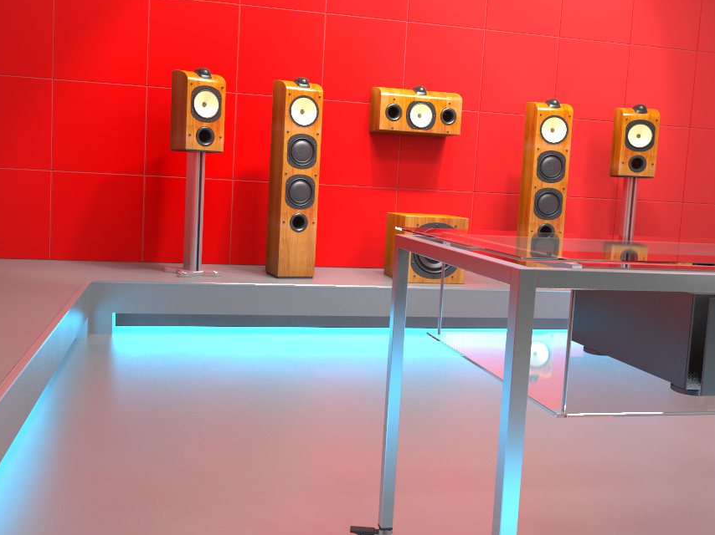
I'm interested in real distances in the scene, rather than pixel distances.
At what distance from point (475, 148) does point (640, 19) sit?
1392 millimetres

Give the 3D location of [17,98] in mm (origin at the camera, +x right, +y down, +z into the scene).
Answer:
(-1850, -921, 3971)

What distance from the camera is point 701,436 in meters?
2.48

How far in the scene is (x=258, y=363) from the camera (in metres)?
3.10

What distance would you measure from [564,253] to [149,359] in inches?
92.4

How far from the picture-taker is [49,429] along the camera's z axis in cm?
218

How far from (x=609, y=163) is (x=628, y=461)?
3061mm

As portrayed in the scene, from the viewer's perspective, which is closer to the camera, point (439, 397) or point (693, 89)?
point (439, 397)

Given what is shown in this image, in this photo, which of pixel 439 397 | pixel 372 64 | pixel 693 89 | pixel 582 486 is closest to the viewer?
pixel 582 486

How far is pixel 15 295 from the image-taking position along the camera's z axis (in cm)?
295

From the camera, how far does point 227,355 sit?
10.5 ft

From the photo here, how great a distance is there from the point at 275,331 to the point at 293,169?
840mm

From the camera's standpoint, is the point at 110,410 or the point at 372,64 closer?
the point at 110,410

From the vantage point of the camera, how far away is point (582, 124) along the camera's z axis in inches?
189

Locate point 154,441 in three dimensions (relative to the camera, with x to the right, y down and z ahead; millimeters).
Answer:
(-584, 502, 2133)

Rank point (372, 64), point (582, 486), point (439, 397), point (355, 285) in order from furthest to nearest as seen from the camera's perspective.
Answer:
point (372, 64)
point (355, 285)
point (439, 397)
point (582, 486)

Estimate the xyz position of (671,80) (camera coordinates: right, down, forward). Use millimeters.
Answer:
(2058, -1230, 4902)

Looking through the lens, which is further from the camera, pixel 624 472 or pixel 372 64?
pixel 372 64

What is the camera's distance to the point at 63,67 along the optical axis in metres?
4.01

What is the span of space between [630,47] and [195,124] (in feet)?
9.51

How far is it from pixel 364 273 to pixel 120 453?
2.41m

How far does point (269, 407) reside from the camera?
2.51 meters

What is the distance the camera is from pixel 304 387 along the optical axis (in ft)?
9.12
